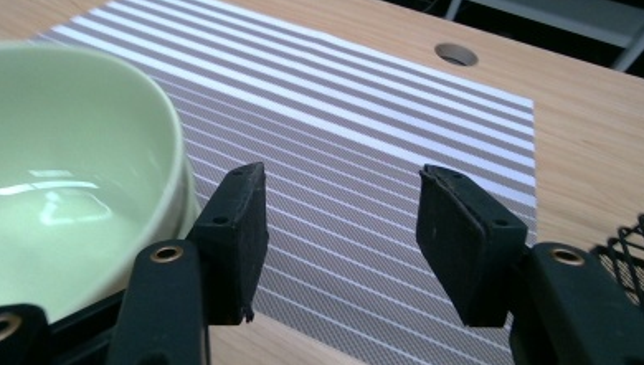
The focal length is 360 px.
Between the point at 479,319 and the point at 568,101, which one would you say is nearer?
the point at 479,319

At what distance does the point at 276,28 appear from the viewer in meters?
0.387

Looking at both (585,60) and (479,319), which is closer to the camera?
(479,319)

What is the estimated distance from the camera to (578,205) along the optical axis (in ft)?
0.890

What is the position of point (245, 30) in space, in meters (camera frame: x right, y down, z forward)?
(-0.081, -0.161, 0.376)

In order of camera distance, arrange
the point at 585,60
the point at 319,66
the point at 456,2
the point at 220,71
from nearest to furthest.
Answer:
the point at 220,71
the point at 319,66
the point at 456,2
the point at 585,60

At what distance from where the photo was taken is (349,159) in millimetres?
270

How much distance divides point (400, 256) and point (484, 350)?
0.065 metres

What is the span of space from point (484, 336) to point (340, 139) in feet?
0.535

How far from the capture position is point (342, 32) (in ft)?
1.317

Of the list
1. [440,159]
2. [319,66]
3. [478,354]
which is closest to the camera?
[478,354]

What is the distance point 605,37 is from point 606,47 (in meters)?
0.325

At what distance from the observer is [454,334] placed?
0.634ft

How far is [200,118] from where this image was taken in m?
0.277

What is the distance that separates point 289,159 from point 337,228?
0.066 metres

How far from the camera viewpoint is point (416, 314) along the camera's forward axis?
0.648 ft

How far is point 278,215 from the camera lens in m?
0.227

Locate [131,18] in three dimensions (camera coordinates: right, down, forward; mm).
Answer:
(-197, -169, 362)

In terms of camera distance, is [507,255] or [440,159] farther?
[440,159]

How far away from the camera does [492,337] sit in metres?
0.195

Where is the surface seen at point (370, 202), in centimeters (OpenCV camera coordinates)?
(3.3, 1.3, 24.5)

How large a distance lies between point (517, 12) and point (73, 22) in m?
1.747
